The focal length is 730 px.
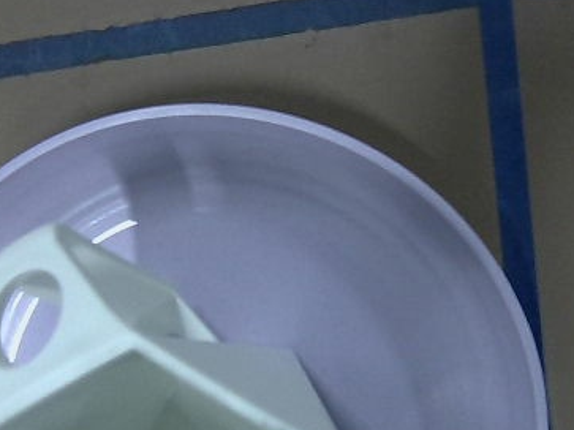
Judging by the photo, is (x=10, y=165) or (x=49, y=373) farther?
(x=10, y=165)

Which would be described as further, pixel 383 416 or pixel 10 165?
pixel 383 416

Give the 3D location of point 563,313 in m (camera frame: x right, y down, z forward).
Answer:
(0.088, 0.031, 0.229)

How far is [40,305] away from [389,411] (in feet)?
0.373

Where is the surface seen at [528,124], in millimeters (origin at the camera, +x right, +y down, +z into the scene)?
(74, -28, 224)

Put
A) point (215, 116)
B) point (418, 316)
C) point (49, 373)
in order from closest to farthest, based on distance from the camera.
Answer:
point (49, 373), point (215, 116), point (418, 316)

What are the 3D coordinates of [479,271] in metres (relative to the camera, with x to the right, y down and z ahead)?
(0.055, 0.016, 0.207)

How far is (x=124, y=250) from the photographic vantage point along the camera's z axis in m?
0.229

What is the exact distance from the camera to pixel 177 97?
0.229 meters

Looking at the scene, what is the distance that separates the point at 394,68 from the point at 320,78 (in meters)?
0.023

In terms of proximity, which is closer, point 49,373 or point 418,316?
point 49,373

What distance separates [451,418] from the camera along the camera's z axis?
0.225 meters

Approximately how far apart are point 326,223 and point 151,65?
7.2 centimetres

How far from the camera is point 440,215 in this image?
20.4cm

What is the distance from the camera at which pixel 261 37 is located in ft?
0.740

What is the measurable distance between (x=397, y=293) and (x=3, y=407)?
0.118 meters

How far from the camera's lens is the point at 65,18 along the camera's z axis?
22.8cm

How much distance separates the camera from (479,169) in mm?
226

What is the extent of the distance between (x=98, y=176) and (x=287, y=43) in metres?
0.069

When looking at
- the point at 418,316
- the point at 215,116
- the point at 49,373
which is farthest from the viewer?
the point at 418,316

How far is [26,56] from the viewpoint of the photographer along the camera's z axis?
0.754ft

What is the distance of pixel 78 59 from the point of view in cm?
22.9
